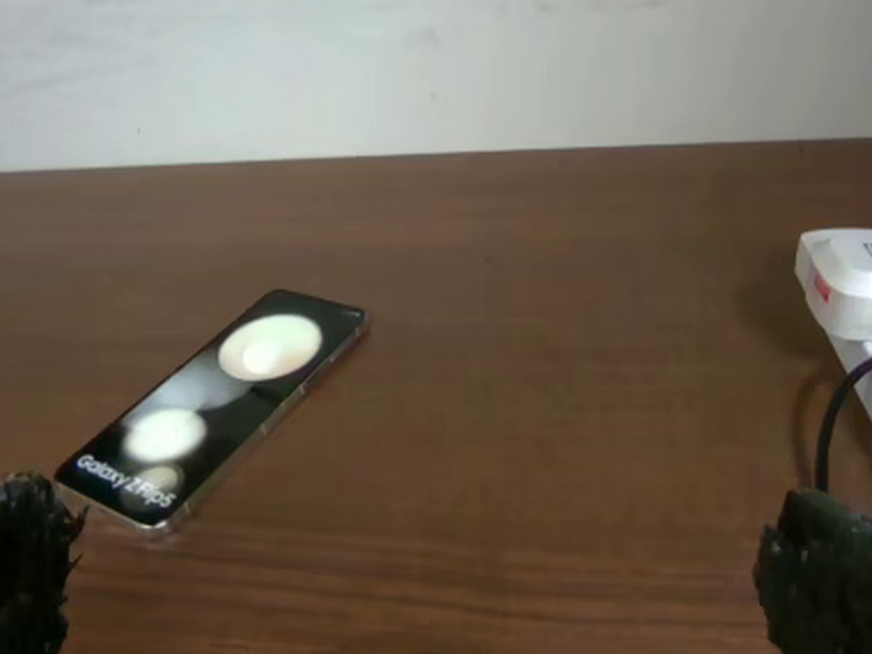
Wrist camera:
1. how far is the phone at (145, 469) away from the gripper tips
27.8 cm
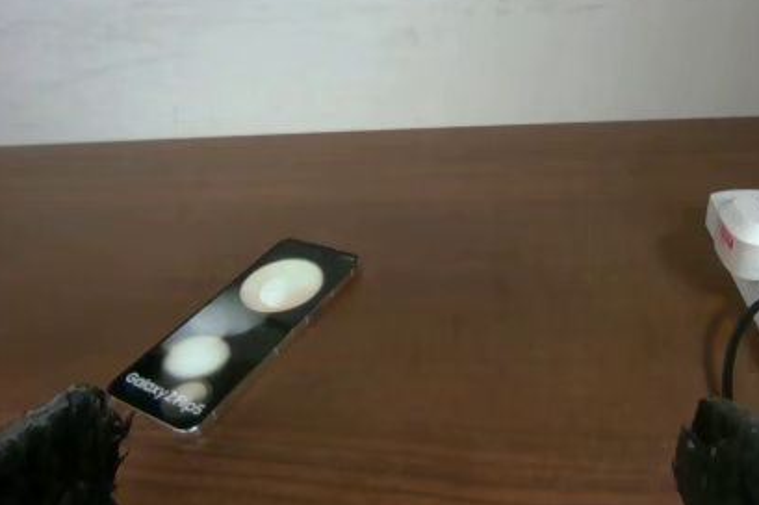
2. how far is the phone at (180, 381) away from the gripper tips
28.0 cm
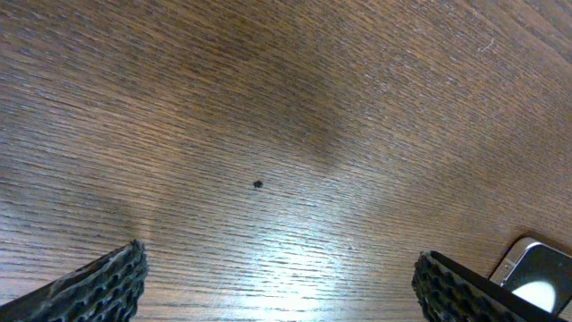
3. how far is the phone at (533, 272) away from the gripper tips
16.6 cm
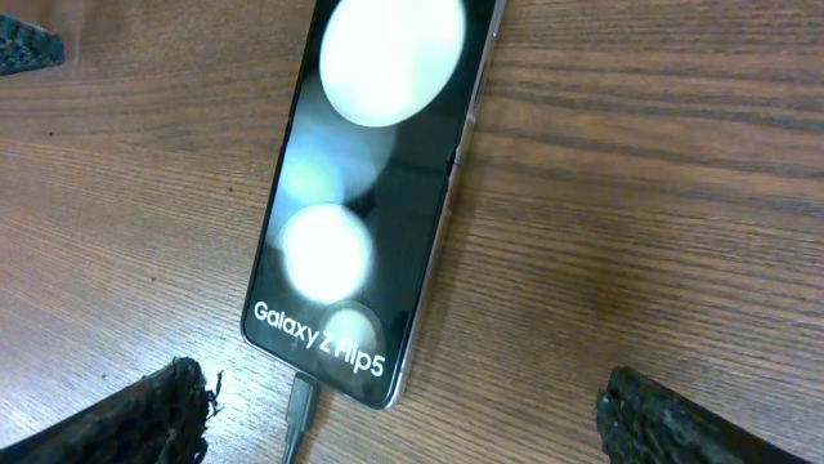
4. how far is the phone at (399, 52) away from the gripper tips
10.6 cm
